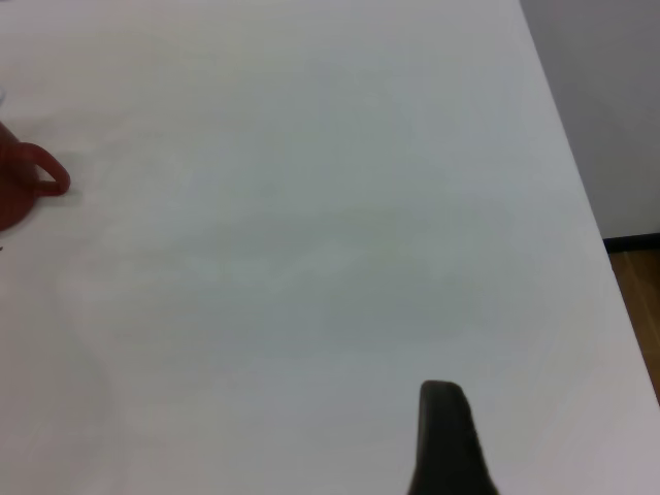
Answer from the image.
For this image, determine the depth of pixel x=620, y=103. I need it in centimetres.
104.2 centimeters.
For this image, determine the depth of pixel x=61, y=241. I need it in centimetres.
55.6 centimeters.
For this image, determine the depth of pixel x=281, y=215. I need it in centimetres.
56.8 centimeters.
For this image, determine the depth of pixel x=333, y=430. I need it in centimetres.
47.4 centimeters.
